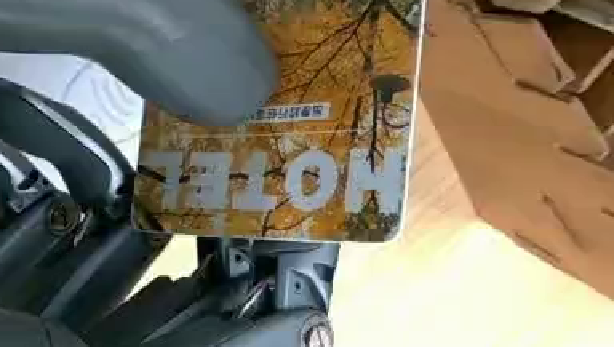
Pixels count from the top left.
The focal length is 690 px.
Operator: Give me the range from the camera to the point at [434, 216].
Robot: It's roughly 0.320 m from the lens.
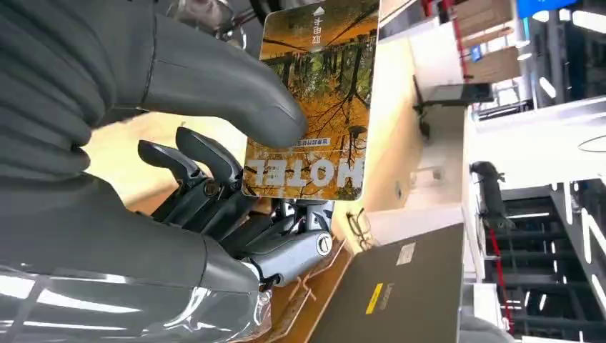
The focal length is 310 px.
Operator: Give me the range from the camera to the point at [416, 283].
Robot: It's roughly 0.489 m from the lens.
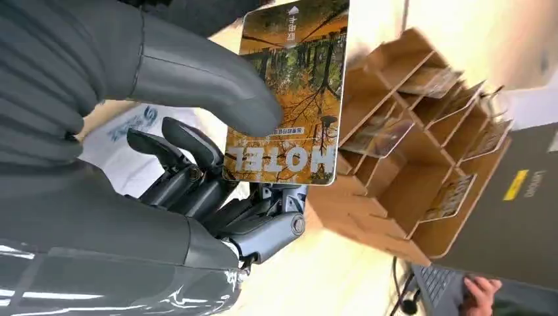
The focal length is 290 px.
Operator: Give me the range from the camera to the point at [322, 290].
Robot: It's roughly 0.363 m from the lens.
